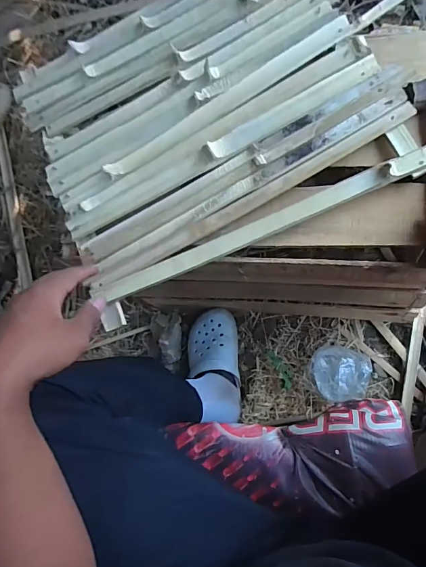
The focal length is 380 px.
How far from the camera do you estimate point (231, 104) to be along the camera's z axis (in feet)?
1.99

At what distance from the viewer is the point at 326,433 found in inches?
21.27

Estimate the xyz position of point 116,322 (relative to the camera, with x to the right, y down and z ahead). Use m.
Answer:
(-0.128, 0.063, 0.565)

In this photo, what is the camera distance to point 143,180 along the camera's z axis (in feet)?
2.02

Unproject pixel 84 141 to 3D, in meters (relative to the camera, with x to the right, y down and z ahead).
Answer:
(-0.186, -0.209, 0.688)

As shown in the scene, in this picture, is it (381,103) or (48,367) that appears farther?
(381,103)

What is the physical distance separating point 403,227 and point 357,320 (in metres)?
0.36

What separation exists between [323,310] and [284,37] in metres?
0.47

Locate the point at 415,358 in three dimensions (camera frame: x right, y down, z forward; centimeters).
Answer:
(42.8, 16.1, 72.1)

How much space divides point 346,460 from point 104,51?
29.75 inches

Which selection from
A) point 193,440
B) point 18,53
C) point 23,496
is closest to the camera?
point 23,496

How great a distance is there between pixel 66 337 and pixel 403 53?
22.77 inches

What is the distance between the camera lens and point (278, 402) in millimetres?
786

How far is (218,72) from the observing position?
2.060 ft

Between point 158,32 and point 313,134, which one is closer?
point 313,134

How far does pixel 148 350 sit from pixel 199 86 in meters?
0.55

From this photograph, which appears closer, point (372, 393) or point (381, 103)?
point (381, 103)

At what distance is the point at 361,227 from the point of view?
0.52 metres

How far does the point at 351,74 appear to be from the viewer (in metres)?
0.56

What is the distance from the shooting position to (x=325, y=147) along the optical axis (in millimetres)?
539

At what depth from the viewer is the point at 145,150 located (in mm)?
627

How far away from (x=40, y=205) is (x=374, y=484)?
1001 mm

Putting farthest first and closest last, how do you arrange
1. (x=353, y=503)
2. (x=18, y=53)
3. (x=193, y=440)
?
(x=18, y=53), (x=193, y=440), (x=353, y=503)
